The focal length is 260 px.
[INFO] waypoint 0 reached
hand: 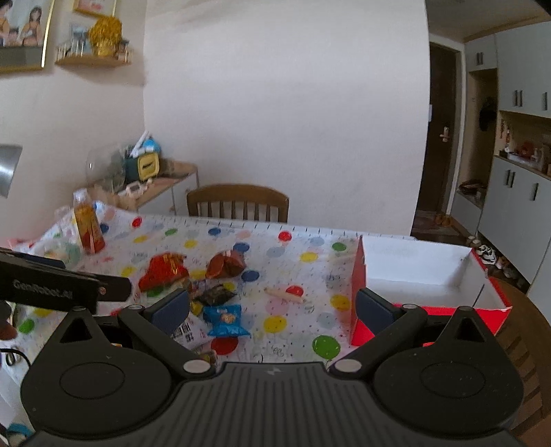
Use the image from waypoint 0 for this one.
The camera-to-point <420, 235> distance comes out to 91.6in.
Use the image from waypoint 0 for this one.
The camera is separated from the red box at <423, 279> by 20.0in.
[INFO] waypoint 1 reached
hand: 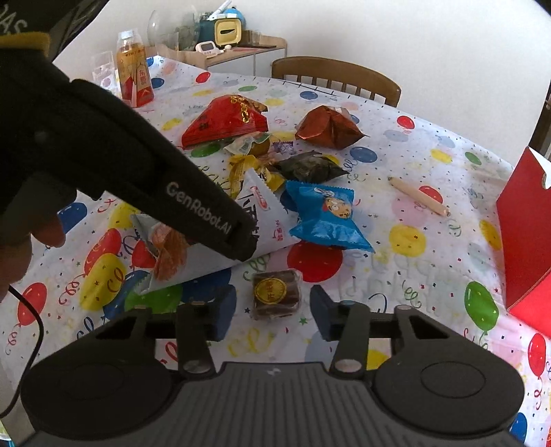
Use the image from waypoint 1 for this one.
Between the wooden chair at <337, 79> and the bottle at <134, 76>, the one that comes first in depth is the bottle.
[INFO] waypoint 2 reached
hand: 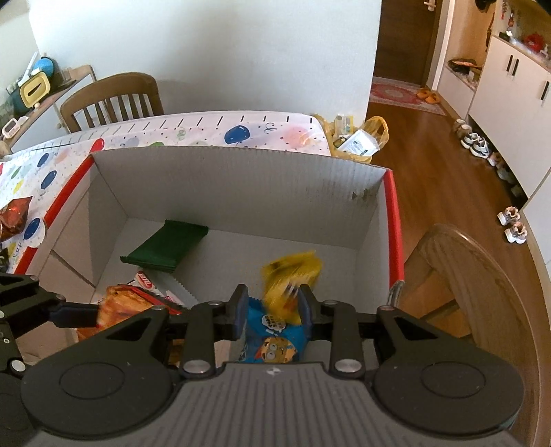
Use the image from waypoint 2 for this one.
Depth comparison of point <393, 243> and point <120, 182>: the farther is point <120, 182>.
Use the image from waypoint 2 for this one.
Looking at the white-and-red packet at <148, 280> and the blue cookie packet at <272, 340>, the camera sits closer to the blue cookie packet.
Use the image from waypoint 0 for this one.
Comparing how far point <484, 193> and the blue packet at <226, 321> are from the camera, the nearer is the blue packet at <226, 321>.
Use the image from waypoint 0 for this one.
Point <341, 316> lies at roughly 17.5in from the camera.
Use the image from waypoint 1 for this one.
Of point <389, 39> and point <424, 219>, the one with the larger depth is point <389, 39>.
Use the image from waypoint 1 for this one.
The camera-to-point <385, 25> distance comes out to 29.9in.
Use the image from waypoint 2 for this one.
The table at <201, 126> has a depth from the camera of 15.5in.
